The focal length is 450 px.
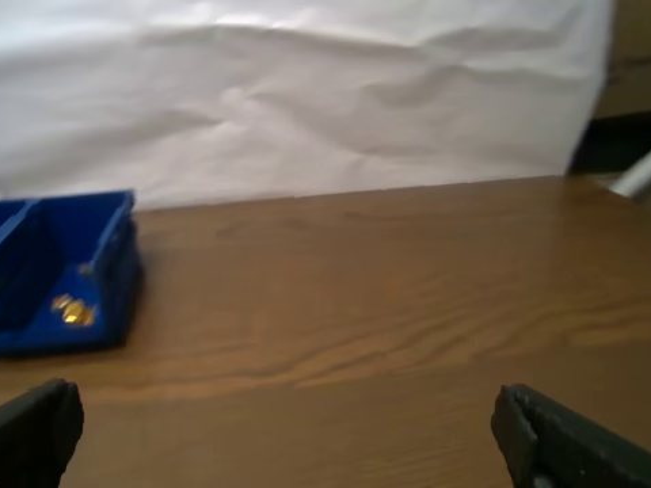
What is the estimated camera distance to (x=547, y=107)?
2.100 ft

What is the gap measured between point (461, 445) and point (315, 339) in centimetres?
13.6

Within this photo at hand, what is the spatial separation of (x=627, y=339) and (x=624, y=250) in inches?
6.58

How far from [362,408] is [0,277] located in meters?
0.308

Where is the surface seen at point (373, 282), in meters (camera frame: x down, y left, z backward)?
(0.039, -0.047, -0.448)

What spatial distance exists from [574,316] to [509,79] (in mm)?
350

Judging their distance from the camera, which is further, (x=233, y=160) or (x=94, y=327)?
(x=233, y=160)

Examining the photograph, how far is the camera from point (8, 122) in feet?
1.637

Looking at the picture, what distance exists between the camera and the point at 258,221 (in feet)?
1.867

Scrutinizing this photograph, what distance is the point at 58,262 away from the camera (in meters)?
0.448

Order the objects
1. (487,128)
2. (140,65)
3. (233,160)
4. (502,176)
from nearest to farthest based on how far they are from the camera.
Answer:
(140,65) < (233,160) < (487,128) < (502,176)

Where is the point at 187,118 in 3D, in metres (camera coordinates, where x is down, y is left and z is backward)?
(-0.157, 0.173, -0.544)

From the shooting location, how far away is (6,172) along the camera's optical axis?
1.726ft

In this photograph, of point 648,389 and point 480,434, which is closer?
point 480,434

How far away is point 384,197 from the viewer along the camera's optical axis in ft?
2.086

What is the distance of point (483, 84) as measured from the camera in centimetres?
60.6

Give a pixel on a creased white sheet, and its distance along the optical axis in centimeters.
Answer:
(269, 95), 55.5 centimeters

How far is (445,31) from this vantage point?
56.1cm
